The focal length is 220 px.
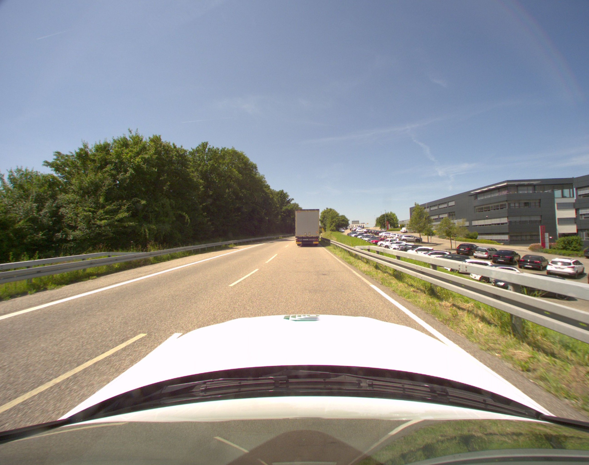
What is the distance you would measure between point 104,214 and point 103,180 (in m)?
2.79

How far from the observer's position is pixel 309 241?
2480cm

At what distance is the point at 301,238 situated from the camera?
25003mm

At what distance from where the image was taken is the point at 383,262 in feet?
25.2

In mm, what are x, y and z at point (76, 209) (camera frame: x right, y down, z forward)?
(-15123, -1467, 14991)

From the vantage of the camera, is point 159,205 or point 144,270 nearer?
point 144,270

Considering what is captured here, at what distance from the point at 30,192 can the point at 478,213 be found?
74407mm

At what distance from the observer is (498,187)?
52577 millimetres

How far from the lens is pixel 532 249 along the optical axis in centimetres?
3620

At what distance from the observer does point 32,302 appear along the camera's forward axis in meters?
5.28

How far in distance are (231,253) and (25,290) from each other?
36.1 feet

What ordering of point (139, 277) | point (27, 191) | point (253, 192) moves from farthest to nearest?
1. point (253, 192)
2. point (27, 191)
3. point (139, 277)

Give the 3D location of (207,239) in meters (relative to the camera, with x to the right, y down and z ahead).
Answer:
(-12.48, 1.10, 30.32)

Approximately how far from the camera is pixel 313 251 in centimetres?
1820

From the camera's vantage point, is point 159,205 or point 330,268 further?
point 159,205

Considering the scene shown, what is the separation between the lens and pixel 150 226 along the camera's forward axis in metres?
17.1

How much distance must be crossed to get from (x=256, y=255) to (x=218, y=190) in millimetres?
19619

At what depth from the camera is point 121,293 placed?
19.4 ft

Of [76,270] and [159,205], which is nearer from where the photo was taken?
[76,270]

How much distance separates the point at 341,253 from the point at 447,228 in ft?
99.8

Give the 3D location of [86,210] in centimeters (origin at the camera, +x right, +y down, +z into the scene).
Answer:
(-1411, -135, 1465)

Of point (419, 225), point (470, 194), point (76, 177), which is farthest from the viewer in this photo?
point (470, 194)

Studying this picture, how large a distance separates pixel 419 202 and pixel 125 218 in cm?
4990
